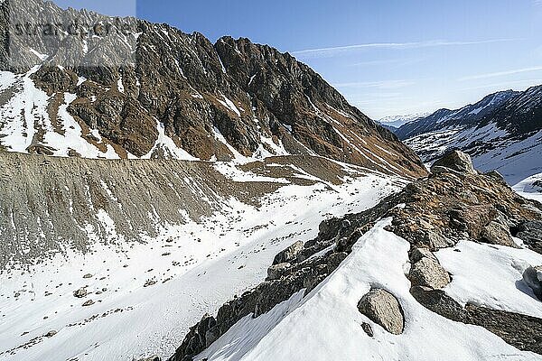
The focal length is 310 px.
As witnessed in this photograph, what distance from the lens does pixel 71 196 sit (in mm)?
41625

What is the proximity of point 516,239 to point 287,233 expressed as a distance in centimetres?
2854

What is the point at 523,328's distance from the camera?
23.7 ft

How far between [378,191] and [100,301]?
162 feet

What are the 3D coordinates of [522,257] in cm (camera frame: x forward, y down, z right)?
(1011, 251, 817)

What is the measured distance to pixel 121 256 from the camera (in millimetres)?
35625

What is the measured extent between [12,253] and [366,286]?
3757 centimetres

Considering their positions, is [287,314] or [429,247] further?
[429,247]

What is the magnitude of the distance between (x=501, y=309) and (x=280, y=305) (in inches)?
234

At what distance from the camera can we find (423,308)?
7.81 metres

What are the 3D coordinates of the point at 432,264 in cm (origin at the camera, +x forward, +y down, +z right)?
(916, 249, 474)

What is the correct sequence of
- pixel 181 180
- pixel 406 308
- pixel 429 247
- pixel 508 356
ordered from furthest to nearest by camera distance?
pixel 181 180, pixel 429 247, pixel 406 308, pixel 508 356

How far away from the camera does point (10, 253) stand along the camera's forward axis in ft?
104

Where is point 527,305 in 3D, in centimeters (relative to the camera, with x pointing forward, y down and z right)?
(791, 318, 653)

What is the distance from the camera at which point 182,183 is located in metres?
56.1

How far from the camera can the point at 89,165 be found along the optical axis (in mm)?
48500

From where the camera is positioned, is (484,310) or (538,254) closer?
(484,310)

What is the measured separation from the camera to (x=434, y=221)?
11.8m

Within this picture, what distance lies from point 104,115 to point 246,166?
37102 mm

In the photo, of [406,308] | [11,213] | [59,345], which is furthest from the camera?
[11,213]

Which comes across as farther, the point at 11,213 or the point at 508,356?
the point at 11,213

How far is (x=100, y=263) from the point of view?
1336 inches

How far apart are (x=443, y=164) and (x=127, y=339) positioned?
70.1 ft
